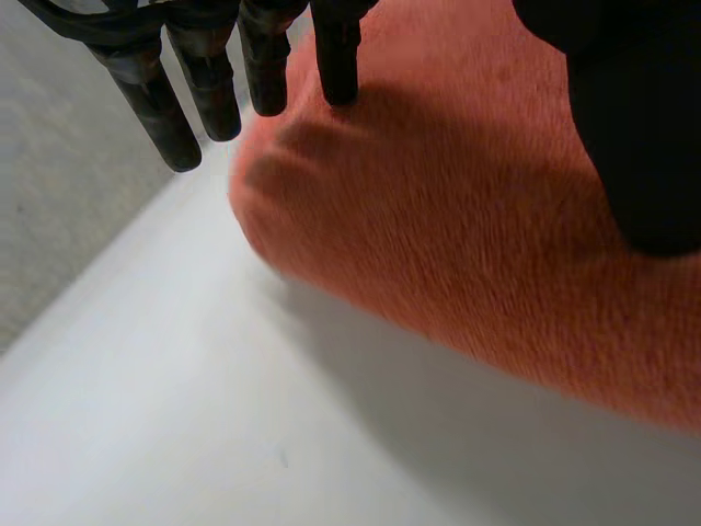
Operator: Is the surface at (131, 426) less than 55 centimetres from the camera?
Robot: yes
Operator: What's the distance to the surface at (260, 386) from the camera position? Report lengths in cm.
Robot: 18.8 centimetres
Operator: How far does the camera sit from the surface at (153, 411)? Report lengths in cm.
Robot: 22.3 centimetres
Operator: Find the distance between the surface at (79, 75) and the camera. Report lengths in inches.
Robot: 20.0 inches
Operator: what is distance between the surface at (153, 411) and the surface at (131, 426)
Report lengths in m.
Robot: 0.016 metres
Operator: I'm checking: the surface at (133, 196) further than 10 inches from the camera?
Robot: yes
